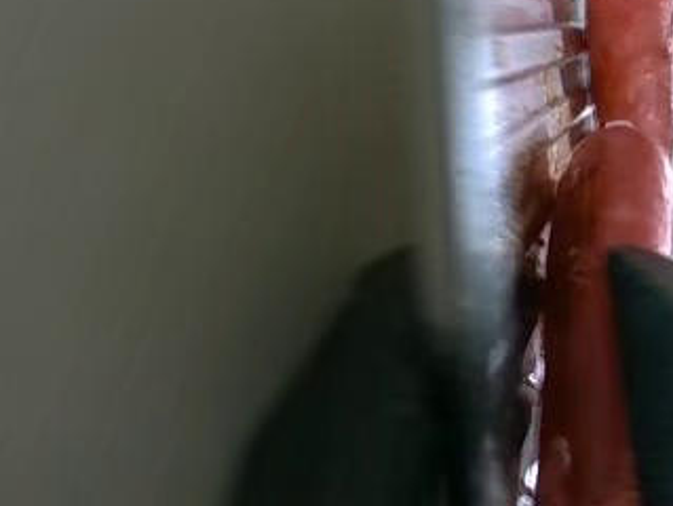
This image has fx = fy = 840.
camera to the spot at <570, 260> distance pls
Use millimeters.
100 mm.

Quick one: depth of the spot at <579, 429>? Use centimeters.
8.7 cm.

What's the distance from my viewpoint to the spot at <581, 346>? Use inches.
3.5 in.

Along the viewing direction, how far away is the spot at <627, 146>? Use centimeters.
11.0 cm.

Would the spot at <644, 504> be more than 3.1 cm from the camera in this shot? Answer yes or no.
Yes.

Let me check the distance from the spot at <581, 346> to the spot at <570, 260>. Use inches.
0.6 in.

